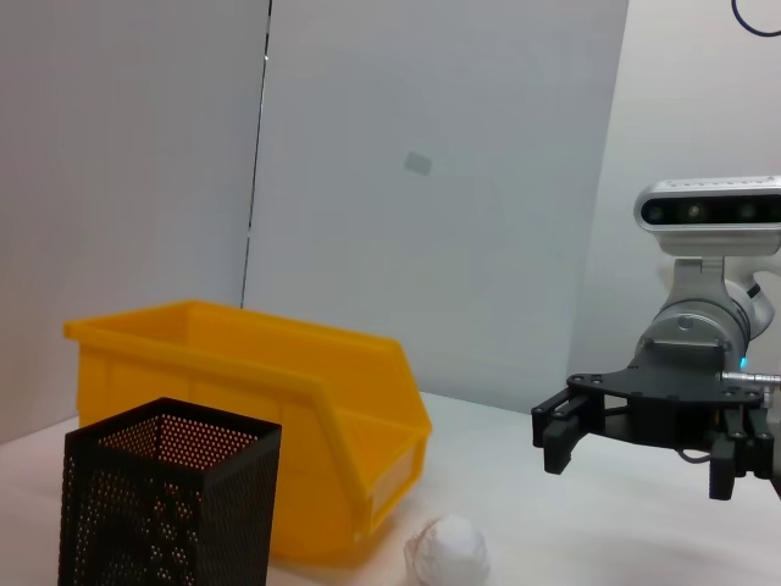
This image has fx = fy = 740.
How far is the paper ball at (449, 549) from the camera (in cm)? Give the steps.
True size ~ 5.0 cm
Edge pixels: (403, 549), (486, 549)
Size in the image = 486 - 403 = 83 px
Distance = focal length * true size / size in the image = 740 * 5.0 / 83 = 44.6 cm
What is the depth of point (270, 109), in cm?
90.5
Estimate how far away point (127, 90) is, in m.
0.661
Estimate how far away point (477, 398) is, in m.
0.895
